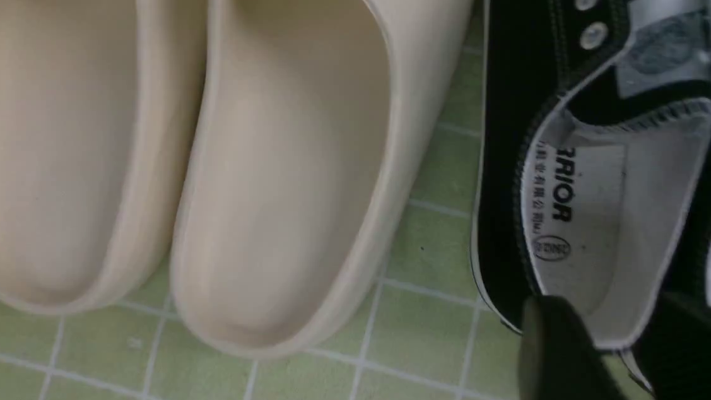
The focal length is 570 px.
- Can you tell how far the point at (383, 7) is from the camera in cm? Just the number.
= 20.2
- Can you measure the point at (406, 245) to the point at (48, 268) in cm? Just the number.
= 16.2
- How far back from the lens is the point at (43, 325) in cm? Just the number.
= 29.1
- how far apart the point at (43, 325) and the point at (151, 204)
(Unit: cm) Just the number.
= 10.2
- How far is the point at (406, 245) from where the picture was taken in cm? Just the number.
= 27.7
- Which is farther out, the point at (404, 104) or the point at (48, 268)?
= point at (48, 268)
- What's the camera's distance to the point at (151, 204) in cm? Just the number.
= 24.5
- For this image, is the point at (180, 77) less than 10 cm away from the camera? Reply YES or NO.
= NO
